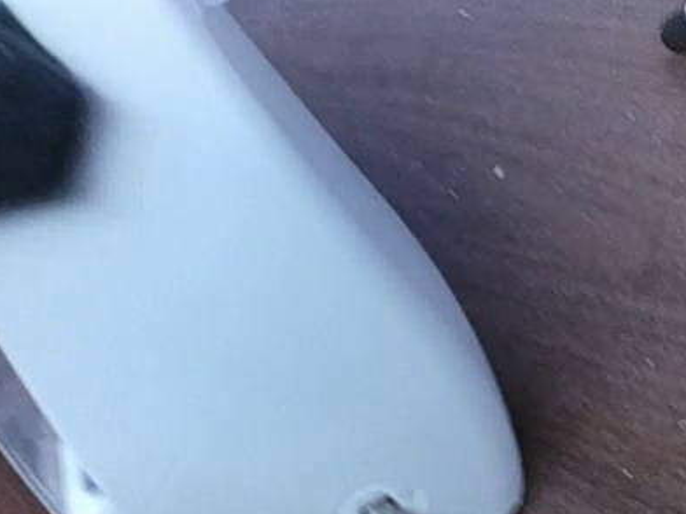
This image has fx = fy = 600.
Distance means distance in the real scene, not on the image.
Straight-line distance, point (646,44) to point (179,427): 28.0 cm.
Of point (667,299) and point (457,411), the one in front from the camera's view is point (457,411).
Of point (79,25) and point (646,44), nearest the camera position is point (79,25).
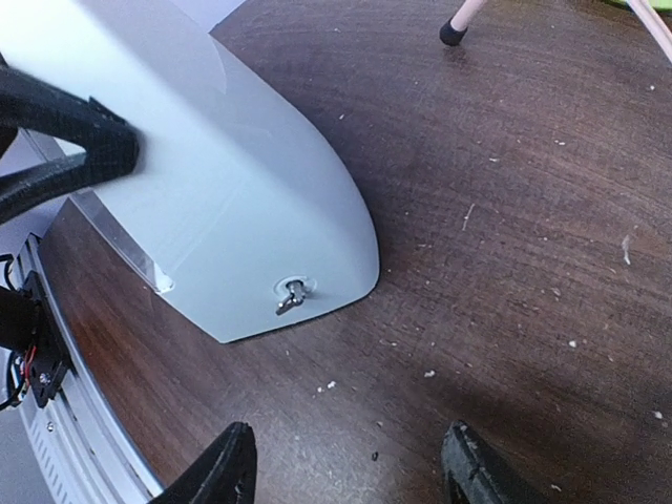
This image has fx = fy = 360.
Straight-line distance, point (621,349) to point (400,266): 12.6 cm.
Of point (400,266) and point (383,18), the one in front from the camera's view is point (400,266).
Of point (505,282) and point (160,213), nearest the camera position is point (160,213).
